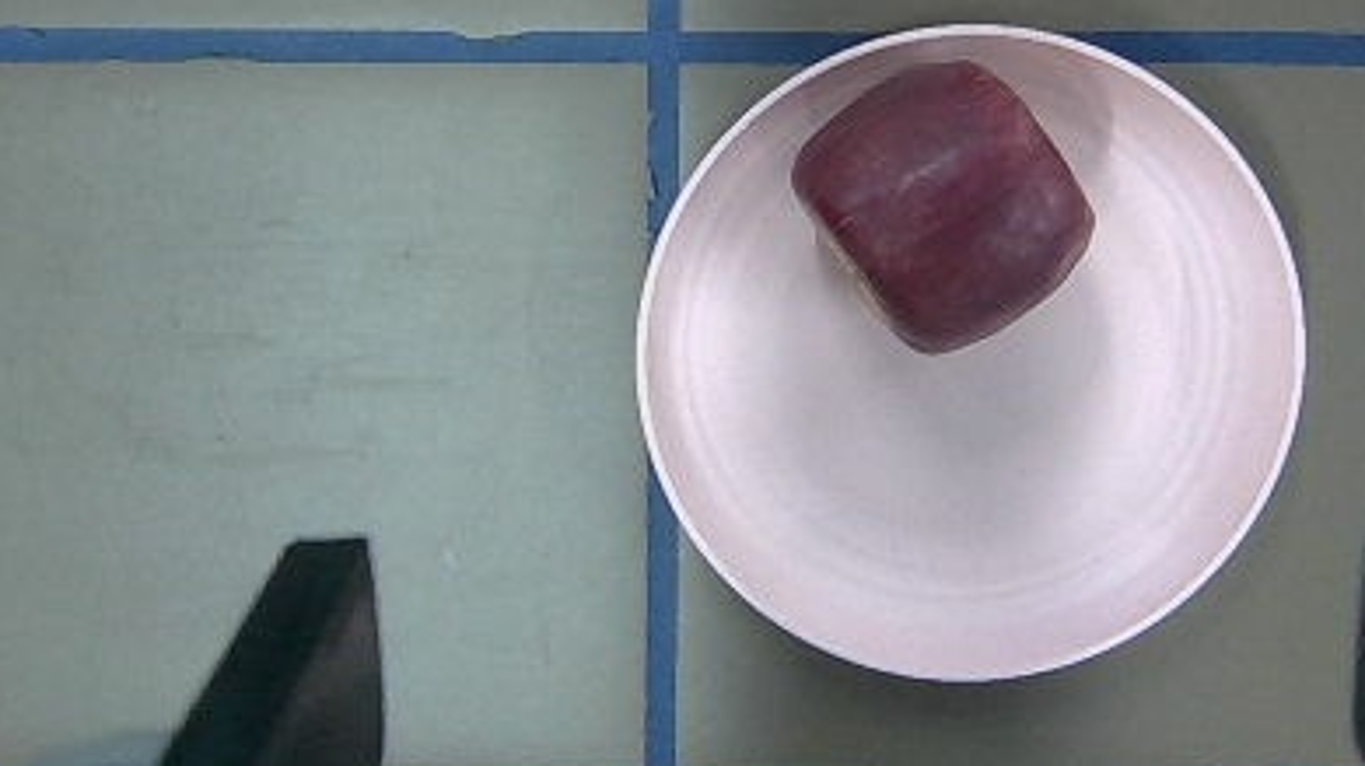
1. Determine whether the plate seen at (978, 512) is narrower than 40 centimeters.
yep
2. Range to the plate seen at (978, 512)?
approximately 51.1 centimeters
